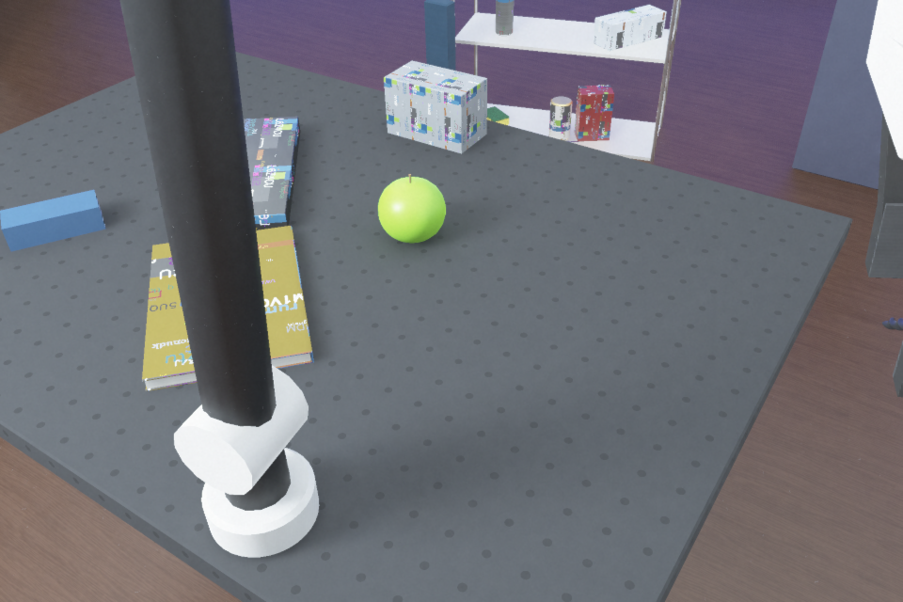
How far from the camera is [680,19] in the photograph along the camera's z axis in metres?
3.40

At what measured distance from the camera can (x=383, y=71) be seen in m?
3.03

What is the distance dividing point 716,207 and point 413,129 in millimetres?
405

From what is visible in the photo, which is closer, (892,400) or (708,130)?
(892,400)

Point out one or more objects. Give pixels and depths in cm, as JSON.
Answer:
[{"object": "box", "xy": [436, 105], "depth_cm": 105.4}]

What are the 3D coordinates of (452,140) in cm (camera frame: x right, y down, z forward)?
(0.2, -21.0, 107.1)

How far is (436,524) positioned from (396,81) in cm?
64.4

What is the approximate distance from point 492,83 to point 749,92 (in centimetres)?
89.0

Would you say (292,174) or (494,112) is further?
(494,112)

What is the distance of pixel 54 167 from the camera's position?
3.497ft

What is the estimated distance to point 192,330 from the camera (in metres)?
0.48

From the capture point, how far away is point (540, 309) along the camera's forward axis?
817 mm

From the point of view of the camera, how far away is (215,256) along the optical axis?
17.45 inches

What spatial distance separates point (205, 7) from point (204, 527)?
0.40 m

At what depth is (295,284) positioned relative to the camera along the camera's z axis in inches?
32.88

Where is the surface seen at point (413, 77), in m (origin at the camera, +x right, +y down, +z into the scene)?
(-0.050, -0.293, 1.073)

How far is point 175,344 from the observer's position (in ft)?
2.51

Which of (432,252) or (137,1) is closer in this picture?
(137,1)
